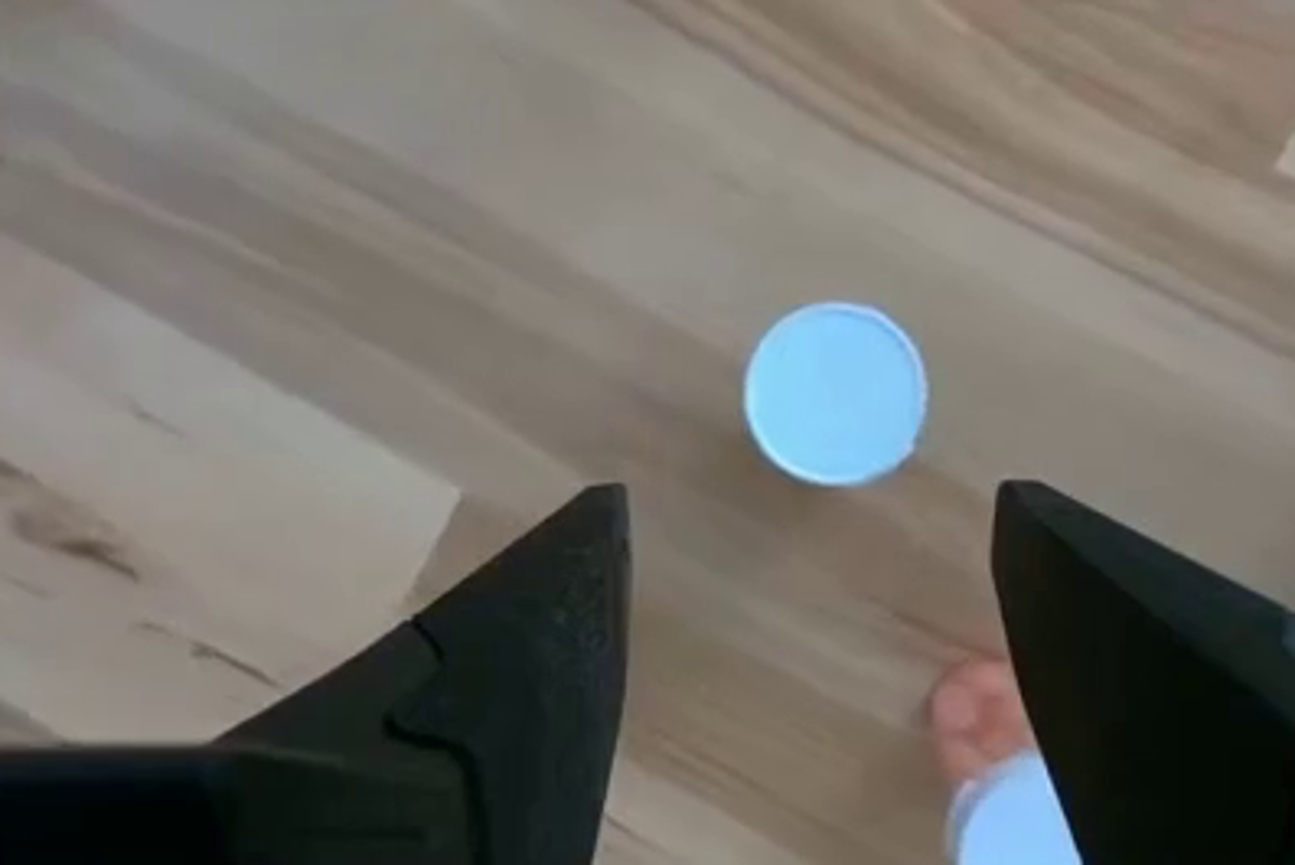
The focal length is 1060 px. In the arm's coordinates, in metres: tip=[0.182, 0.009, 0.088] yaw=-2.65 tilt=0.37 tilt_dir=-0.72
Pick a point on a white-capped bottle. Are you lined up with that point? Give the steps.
White-capped bottle: at (836, 393)
Where the gripper would land: (843, 468)
Offset right in the picture ≈ -0.001 m
Offset up in the picture ≈ 0.011 m
Picture right, in the arm's axes = (cos(yaw), sin(yaw)) = (cos(-2.65), sin(-2.65)) = (-0.882, -0.472)
Picture up, in the arm's axes = (-sin(yaw), cos(yaw)) = (0.472, -0.882)
Move = offset right × picture right + offset up × picture up = -0.001 × (-0.882, -0.472) + 0.011 × (0.472, -0.882) = (0.006, -0.009) m
Goal = tip + move = (0.182, 0.009) + (0.006, -0.009) = (0.188, 0.000) m
Length of the move = √(0.006² + (-0.009)²) = 0.011 m
Lined up (within 0.02 m)? 0.011 < 0.02, so yes
